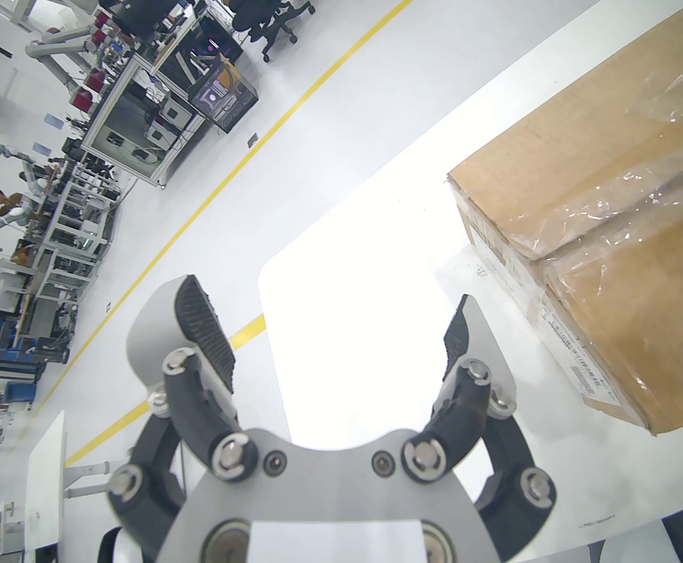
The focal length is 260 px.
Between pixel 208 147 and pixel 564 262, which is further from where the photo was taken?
pixel 208 147

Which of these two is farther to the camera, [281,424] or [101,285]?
[101,285]

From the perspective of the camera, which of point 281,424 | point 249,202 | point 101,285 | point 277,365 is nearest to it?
point 277,365

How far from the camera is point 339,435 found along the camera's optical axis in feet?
1.299

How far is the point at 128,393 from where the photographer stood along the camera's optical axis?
2.133 metres

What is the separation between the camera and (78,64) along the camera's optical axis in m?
2.512

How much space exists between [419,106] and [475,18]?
611mm

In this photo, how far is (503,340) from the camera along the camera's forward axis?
0.316 m

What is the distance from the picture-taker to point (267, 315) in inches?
22.01

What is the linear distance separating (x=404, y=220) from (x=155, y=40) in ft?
10.898

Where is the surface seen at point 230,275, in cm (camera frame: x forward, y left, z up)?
(176.4, 70.9, 6.2)

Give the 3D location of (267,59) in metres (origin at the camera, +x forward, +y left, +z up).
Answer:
(2.489, 0.670, 2.301)

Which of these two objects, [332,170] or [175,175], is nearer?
[332,170]

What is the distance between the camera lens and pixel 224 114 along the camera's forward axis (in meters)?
2.342

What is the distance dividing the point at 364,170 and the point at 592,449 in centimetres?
137.1

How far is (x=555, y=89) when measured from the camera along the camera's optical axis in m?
0.352

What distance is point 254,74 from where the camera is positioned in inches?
101.61

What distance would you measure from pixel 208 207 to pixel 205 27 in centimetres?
235.6

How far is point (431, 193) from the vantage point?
0.425 meters

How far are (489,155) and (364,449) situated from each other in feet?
0.855

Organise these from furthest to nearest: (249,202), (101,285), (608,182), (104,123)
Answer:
(101,285)
(104,123)
(249,202)
(608,182)

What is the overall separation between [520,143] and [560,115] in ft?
0.121

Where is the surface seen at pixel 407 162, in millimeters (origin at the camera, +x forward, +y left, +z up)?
(467, -139, 226)
